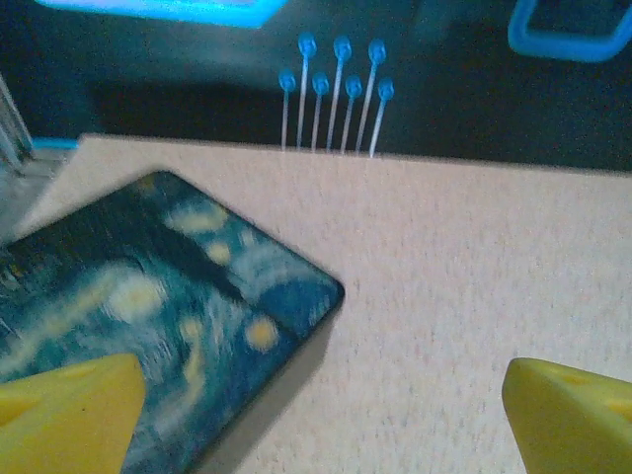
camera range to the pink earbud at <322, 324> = not in view
the swirly blue-and-yellow lid at <148, 296> depth (from camera) = 8.4 inches
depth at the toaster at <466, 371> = not found
the point at <357, 240> distance to camera = 15.0 inches
